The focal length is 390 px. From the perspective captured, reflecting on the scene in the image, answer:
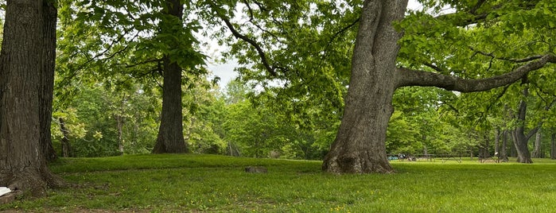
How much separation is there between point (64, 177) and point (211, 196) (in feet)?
20.6

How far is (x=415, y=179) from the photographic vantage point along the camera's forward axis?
35.8ft

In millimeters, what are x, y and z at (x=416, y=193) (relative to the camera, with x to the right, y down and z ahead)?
(2818, 1773, 8031)

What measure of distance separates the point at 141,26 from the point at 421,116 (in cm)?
3390

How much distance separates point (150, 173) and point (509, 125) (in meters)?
28.6

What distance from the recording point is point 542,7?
1012cm

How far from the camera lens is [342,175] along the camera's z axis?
1186cm

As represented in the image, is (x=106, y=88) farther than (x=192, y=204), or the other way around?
(x=106, y=88)

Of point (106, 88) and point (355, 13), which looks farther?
point (106, 88)

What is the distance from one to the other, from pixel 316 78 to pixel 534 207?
12.7 m

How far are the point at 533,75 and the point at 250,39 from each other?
13.2 meters

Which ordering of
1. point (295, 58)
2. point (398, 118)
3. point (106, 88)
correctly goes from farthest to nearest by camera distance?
point (398, 118)
point (106, 88)
point (295, 58)

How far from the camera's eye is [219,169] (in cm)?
1525

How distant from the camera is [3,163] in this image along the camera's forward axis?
8344mm

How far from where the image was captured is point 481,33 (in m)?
11.7

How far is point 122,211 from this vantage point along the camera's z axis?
7047 mm

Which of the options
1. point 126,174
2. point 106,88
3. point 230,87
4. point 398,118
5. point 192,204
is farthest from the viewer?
point 230,87

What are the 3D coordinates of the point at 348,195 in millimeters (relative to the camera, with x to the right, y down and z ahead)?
(1450, 1816, 8078)

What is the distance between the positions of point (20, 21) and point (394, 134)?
38.0 m

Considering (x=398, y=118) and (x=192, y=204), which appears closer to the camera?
(x=192, y=204)

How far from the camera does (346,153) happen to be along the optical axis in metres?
12.6

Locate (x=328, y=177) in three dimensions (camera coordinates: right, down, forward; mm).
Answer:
(1454, 2033, 11266)

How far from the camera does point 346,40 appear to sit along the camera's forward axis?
1858cm
